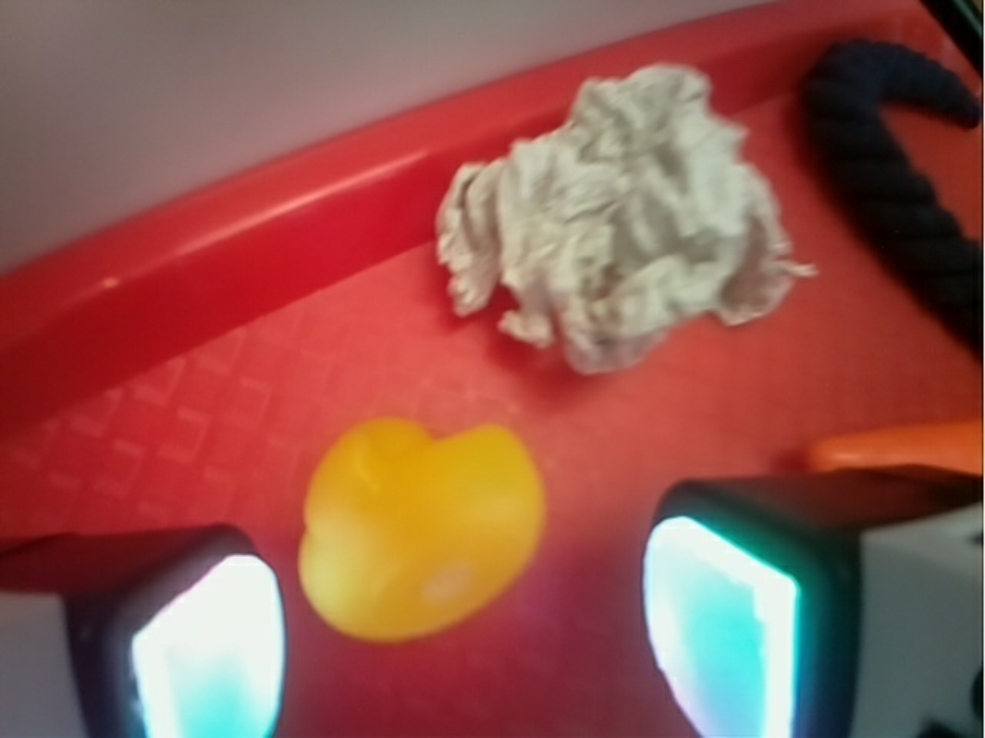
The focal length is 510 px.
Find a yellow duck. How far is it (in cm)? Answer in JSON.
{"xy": [419, 531], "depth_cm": 6.0}
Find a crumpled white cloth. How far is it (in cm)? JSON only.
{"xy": [616, 216], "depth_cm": 7.2}
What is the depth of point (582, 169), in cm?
7.3
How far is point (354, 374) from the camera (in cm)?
9.0
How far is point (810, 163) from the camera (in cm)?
12.2
